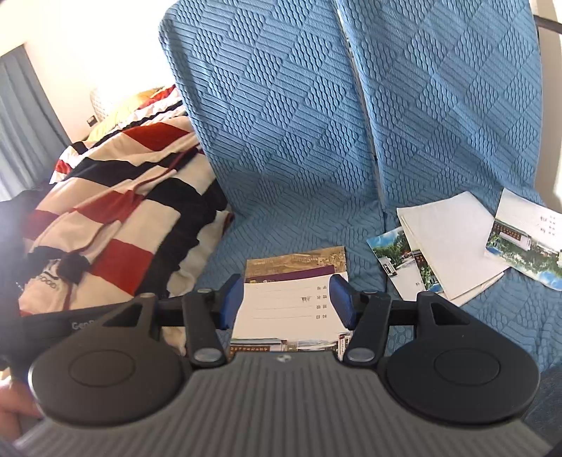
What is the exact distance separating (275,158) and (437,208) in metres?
0.340

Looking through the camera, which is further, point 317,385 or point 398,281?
point 398,281

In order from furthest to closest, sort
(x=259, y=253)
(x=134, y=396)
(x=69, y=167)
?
1. (x=69, y=167)
2. (x=259, y=253)
3. (x=134, y=396)

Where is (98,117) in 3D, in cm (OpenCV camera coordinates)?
(-187.8, -103.2, 198.4)

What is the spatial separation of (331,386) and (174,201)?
21.01 inches

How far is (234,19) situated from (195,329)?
0.490 metres

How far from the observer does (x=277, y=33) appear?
14.22 inches

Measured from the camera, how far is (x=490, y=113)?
311 millimetres

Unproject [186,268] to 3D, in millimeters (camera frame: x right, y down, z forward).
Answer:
(-204, 100, 504)

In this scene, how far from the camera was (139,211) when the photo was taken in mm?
477

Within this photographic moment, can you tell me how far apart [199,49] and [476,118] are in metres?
0.518

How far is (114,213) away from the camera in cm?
47.4

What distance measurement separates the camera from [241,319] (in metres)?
0.373

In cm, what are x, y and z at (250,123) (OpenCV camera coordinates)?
(-7.0, -19.0, 49.1)

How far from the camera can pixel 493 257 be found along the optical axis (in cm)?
31.9

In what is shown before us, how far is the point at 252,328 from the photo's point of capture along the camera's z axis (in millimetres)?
357

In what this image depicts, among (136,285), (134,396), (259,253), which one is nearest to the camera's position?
(134,396)

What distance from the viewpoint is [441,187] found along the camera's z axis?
17.20 inches

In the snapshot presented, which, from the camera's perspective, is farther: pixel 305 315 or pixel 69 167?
pixel 69 167

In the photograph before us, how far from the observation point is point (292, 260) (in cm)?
47.1

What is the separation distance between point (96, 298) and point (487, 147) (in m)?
0.724

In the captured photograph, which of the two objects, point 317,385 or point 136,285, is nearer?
point 317,385

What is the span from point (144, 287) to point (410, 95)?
1.783 feet
